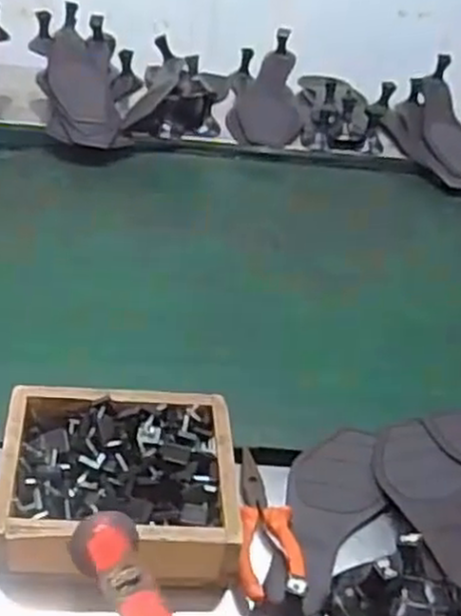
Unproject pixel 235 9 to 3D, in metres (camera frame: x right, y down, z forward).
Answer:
(0.003, -0.694, 1.826)

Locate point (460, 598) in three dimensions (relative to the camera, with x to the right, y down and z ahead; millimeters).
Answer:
(162, 207, 528)

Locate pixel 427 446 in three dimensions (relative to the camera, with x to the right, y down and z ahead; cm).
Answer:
(17.5, 12.7, 68.2)

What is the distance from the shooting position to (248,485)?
2.030 ft

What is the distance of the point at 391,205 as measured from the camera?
1.10 metres

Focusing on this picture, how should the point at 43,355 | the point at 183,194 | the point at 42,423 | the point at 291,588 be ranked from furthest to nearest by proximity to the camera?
the point at 183,194
the point at 43,355
the point at 42,423
the point at 291,588

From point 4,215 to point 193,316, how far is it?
0.35 meters

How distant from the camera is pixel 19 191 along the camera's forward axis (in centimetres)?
101.6

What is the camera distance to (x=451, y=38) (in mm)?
1984

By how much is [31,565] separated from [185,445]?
15.2 cm

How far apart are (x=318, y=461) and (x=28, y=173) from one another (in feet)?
1.95

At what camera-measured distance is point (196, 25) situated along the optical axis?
183.1cm

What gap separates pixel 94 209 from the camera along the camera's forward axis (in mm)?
1064

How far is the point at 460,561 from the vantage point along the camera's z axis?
559 millimetres

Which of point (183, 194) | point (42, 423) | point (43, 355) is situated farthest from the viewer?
point (183, 194)

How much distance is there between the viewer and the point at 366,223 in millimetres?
1115

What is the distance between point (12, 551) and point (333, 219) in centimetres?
74.5

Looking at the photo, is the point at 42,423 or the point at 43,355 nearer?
the point at 42,423

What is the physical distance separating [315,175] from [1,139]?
0.45 m

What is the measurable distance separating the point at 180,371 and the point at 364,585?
32.4cm

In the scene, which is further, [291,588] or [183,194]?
[183,194]

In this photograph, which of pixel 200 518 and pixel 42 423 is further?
pixel 42 423

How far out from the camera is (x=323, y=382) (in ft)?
2.56
